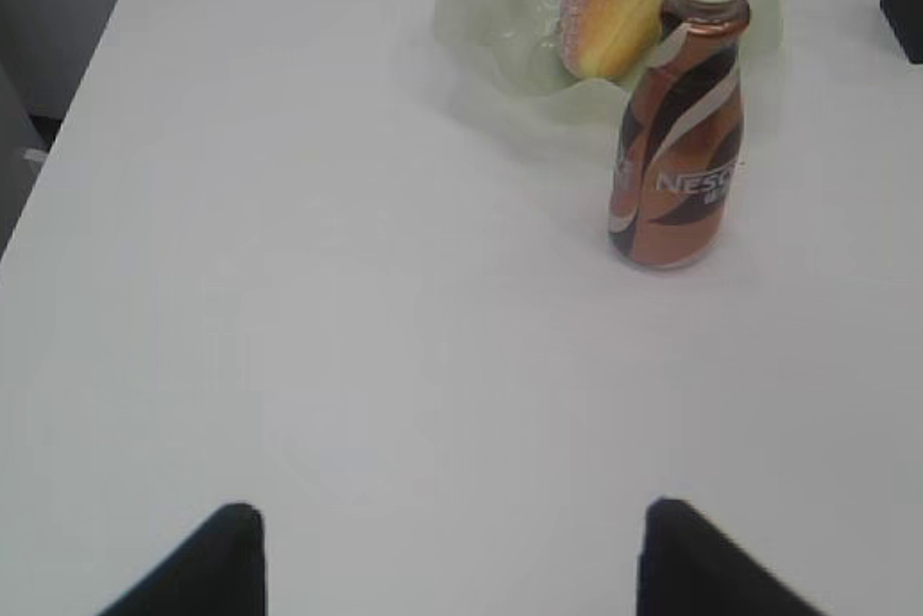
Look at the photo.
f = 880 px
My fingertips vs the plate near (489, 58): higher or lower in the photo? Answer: lower
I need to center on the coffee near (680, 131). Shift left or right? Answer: right
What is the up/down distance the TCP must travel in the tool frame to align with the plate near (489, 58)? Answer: up 3.7 cm
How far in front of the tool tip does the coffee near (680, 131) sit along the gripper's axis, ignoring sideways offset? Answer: 30.6 cm
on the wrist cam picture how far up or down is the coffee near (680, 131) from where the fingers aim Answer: up 1.4 cm
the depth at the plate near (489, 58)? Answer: 52.5 cm
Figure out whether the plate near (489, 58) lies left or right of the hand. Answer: right
